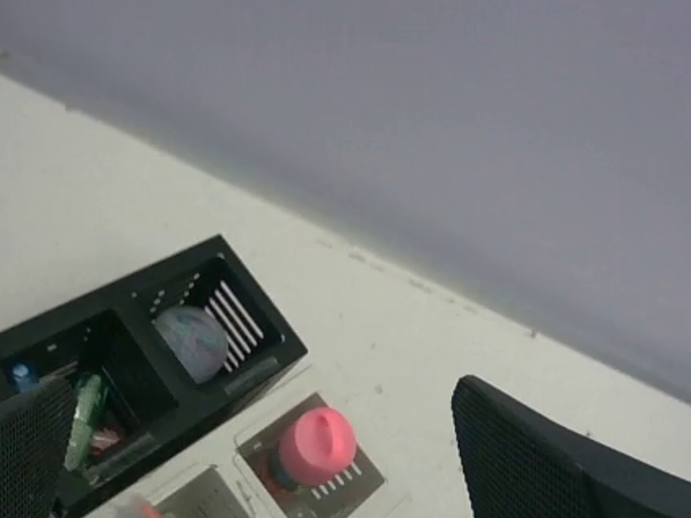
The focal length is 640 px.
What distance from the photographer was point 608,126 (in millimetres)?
591

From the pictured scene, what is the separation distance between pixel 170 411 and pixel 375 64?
364 mm

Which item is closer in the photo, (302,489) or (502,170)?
(302,489)

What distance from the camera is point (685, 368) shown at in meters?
0.832

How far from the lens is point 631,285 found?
739 millimetres

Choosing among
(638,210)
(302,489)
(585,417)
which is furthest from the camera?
(585,417)

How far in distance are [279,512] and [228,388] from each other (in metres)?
0.081

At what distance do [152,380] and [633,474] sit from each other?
0.334 m

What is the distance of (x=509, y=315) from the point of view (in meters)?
0.759

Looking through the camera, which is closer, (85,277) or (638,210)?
(85,277)

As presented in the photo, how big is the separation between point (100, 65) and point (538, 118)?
0.422 metres

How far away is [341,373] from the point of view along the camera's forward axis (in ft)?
1.960

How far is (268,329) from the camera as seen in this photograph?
43.6 centimetres

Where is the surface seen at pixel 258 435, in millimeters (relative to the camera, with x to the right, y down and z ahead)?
(-54, 110, 384)

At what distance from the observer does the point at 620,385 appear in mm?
782

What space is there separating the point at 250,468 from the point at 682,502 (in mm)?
317

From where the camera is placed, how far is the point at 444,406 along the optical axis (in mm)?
635

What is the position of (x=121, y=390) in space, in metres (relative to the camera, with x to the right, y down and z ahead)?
(-0.155, 0.090, 0.422)

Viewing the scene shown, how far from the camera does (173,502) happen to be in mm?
358

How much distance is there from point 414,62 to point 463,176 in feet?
0.448

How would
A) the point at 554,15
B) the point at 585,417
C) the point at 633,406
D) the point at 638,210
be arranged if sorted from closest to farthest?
the point at 554,15 < the point at 638,210 < the point at 585,417 < the point at 633,406

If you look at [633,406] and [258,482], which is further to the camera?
[633,406]

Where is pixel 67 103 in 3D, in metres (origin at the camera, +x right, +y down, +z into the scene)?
(-0.276, -0.154, 0.621)
